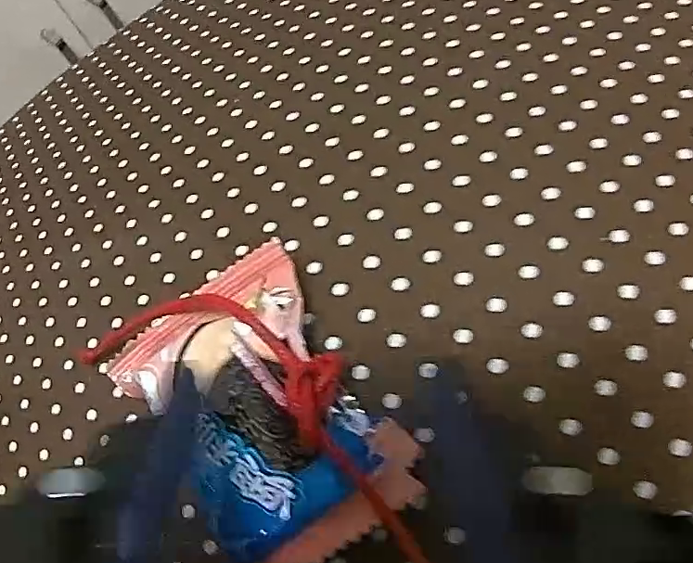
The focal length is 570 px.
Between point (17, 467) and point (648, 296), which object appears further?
point (17, 467)

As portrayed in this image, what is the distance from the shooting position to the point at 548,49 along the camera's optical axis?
0.180m

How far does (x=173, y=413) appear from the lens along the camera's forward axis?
0.324ft

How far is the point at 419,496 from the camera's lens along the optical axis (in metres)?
0.124

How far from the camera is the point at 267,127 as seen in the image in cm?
20.5

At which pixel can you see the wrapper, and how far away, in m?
(272, 444), 0.123 m

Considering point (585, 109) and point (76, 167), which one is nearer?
point (585, 109)

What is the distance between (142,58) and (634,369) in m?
0.265

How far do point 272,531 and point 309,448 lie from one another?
0.020 metres

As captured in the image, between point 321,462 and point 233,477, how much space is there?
0.020 metres

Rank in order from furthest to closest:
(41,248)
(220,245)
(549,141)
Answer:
(41,248), (220,245), (549,141)

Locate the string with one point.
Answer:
(309, 396)

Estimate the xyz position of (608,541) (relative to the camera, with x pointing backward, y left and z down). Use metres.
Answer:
(-0.067, -0.036, 0.036)

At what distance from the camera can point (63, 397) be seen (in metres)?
0.173

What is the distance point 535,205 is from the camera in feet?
0.500

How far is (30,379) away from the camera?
18.1cm

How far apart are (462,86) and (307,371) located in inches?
4.41

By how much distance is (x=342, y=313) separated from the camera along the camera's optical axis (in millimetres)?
156

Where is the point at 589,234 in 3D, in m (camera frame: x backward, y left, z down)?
(-0.143, -0.065, -0.012)
